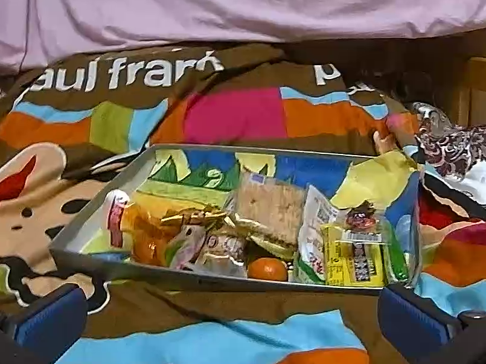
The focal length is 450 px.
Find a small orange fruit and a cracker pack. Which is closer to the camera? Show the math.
Small orange fruit: pixel (267, 268), depth ≈ 36.1 cm
Cracker pack: pixel (268, 208), depth ≈ 43.7 cm
Depths: 36.1 < 43.7
Closer to the camera: small orange fruit
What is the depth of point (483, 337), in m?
0.077
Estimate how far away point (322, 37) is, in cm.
73.1
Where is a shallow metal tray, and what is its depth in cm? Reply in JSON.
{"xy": [80, 259], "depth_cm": 41.3}
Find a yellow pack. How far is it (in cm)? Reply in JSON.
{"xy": [351, 261], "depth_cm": 37.3}
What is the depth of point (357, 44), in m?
0.868
